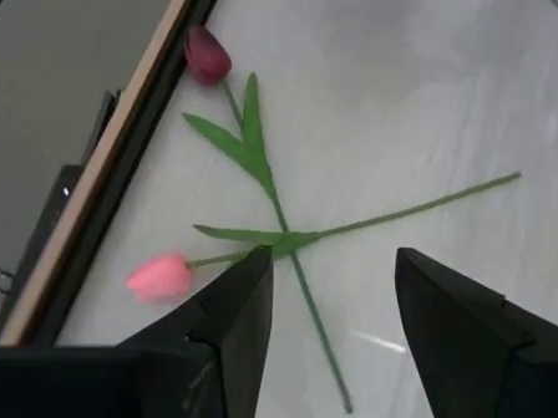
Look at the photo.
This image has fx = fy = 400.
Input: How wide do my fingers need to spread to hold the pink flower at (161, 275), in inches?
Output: 1.7 inches
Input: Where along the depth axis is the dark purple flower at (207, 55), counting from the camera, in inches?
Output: 13.3 inches
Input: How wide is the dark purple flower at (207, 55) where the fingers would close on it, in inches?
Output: 1.4 inches
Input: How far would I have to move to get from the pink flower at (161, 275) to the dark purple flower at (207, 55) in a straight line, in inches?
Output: 7.2 inches
